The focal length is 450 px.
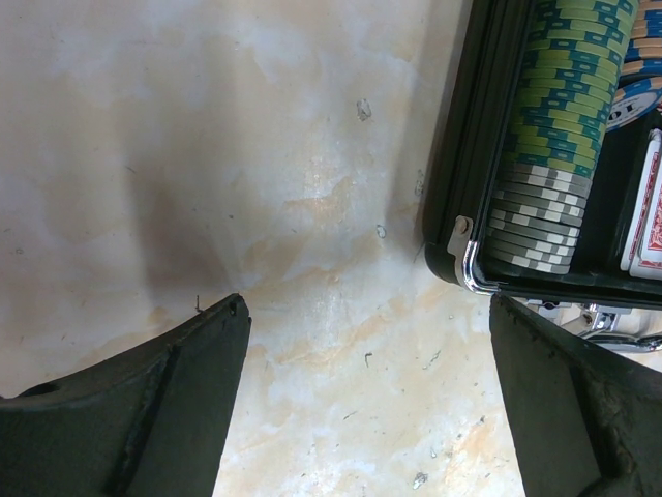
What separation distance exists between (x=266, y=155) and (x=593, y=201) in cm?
15.6

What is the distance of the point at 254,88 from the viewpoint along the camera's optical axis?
149mm

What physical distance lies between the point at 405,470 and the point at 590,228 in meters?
0.147

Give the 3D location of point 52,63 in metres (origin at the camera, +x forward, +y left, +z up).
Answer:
(0.127, 0.075, 0.050)

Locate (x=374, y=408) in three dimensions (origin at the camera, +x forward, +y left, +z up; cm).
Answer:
(19.7, -2.0, -7.1)

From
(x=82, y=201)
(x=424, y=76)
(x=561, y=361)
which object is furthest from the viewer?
(x=424, y=76)

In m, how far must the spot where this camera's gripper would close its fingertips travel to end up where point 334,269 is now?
0.030

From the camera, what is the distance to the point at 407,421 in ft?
0.677

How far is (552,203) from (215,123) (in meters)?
0.117

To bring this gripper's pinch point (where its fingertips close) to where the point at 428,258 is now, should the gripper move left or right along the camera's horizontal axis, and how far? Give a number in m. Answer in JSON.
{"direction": "right", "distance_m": 0.027}

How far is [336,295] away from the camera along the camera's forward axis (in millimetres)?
177

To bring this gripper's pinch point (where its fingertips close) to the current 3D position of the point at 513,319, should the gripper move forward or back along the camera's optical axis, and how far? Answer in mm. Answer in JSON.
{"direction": "back", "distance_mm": 28}

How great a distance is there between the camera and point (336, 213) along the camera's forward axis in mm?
170

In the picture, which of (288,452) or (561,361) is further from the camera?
(288,452)

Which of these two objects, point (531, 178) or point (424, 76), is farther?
point (424, 76)

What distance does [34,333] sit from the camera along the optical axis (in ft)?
0.457

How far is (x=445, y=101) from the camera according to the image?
0.178 m

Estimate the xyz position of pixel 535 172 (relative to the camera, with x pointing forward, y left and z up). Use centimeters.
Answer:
(15.1, -7.2, 2.7)

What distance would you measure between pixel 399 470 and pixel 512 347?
0.120 m

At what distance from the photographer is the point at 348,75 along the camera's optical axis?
0.160 meters

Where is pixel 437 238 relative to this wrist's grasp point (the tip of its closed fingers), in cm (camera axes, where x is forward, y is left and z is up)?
(2.1, -2.8, 2.3)

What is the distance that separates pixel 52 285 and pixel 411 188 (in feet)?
0.418

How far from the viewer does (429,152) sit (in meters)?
0.181

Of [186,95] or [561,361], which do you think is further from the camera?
[186,95]

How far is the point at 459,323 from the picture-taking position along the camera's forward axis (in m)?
0.206

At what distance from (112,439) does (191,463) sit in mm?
36

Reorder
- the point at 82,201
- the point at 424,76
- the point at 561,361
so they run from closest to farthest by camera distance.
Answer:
the point at 561,361 < the point at 82,201 < the point at 424,76
